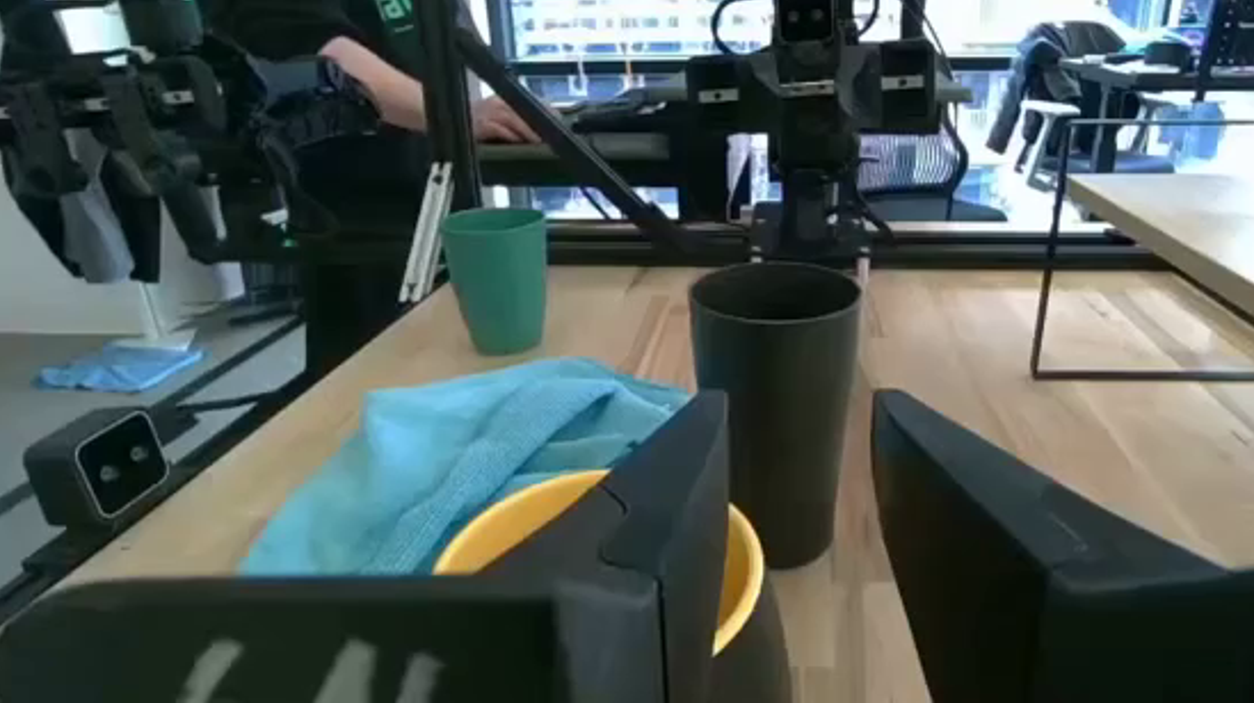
Applying a synthetic depth-of-field filter focused right near the lens, which would lose more detail, the green cup at column 492, row 238 or the black cup at column 766, row 380?
The green cup

Which one, the black cup at column 766, row 380 or the green cup at column 492, row 238, is not the rightmost of the two?
The green cup

In a re-render with exponential distance fog, which would show weaker contrast, the green cup at column 492, row 238 or the black cup at column 766, row 380?
The green cup

Is the black cup at column 766, row 380's center x pixel coordinate less than the green cup at column 492, row 238's?
No

Scanning the photo from top to bottom, do you reach the black cup at column 766, row 380 after the green cup at column 492, row 238?
Yes

